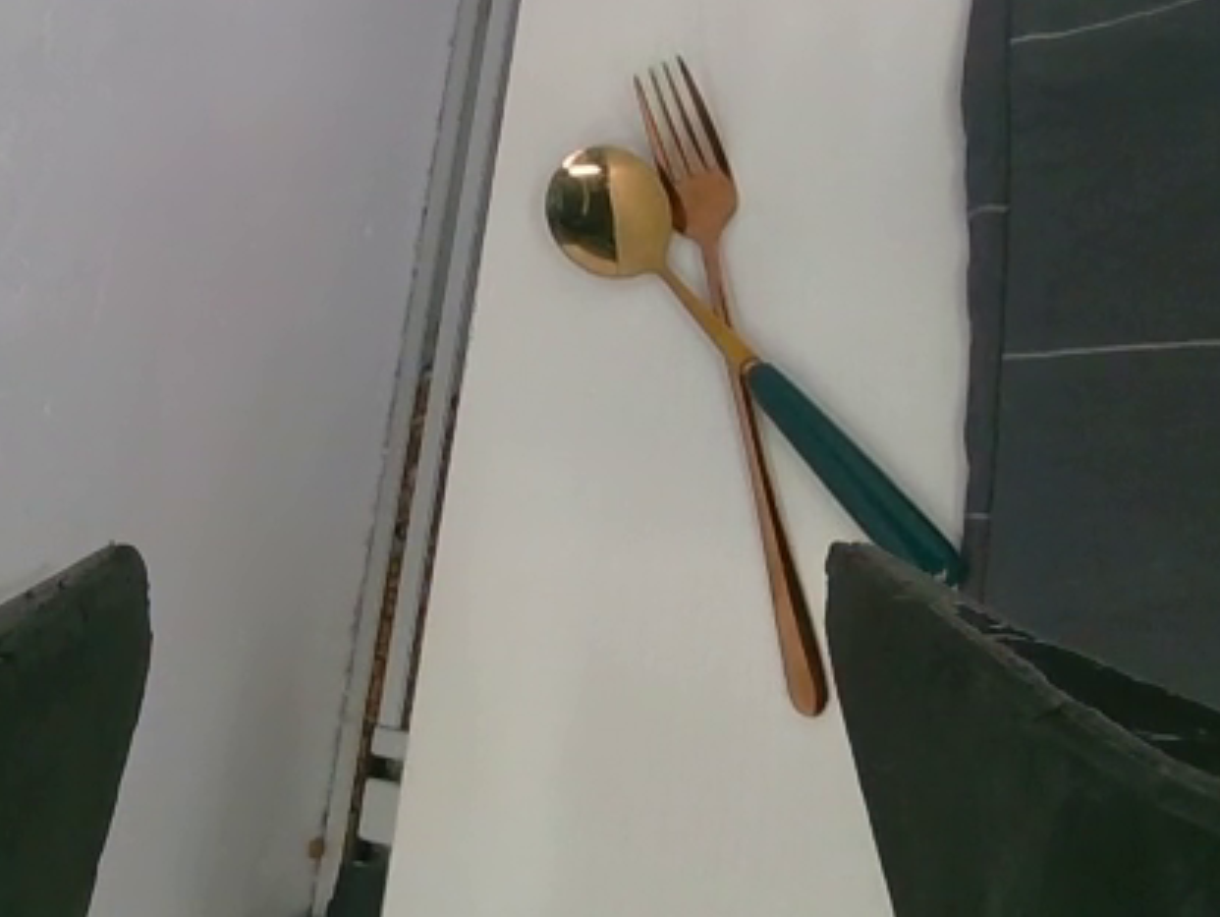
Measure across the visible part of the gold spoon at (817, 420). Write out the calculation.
Physical size ~ 18.0 cm
Endpoints: (561, 163), (963, 566)
Size in the image = sqrt((963 - 561)**2 + (566 - 163)**2) = 569 px
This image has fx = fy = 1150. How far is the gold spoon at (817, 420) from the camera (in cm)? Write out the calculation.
Depth = focal length * physical size / size in the image = 1150 * 18.0 / 569 = 36.4 cm
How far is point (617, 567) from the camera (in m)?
0.368
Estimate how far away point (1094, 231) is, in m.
0.310
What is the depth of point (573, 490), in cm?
38.3
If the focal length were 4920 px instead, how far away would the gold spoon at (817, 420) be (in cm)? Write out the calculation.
Depth = focal length * physical size / size in the image = 4920 * 18.0 / 569 = 155.6 cm
